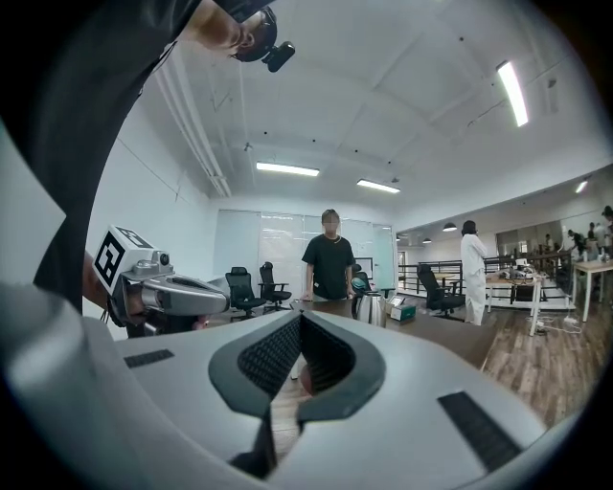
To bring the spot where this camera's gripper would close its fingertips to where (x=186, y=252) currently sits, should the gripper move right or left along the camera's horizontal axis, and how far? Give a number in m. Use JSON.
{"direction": "left", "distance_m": 2.238}

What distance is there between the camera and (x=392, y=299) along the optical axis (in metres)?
1.00

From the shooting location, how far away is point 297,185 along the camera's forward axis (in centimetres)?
398.8

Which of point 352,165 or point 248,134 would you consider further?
point 352,165

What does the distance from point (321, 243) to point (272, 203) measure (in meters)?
2.68

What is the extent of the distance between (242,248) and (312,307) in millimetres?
2814

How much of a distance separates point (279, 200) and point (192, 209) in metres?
2.14

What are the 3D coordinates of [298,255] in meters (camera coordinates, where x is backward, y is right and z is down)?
(-3.746, -0.153, 0.360)

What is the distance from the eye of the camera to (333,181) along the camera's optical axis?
14.101 ft

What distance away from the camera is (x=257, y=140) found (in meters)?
2.76

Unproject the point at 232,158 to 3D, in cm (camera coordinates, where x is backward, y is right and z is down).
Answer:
(-315.6, -182.3, -210.7)

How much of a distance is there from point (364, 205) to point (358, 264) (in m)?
2.66

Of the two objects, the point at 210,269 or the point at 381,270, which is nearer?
the point at 210,269

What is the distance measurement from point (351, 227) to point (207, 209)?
4.04 metres

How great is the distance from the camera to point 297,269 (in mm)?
3683

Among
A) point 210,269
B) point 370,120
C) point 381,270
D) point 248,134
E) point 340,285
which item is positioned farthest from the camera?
point 381,270

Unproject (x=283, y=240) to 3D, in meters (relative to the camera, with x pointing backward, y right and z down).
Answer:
(-3.707, -0.523, -0.015)

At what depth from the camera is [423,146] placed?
2582 mm

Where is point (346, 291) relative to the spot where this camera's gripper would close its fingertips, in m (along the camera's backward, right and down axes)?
(-1.427, 0.477, 0.509)

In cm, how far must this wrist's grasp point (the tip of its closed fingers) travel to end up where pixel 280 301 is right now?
330.5

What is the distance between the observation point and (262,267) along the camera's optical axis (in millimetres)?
3047

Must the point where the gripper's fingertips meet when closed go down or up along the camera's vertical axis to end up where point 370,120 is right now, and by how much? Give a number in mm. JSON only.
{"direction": "up", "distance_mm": 2492}

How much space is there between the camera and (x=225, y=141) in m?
2.32

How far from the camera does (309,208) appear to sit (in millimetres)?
4007

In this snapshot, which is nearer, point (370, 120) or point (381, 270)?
point (370, 120)

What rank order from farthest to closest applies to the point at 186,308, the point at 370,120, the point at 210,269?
the point at 210,269, the point at 370,120, the point at 186,308

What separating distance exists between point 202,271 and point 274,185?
2.88 m
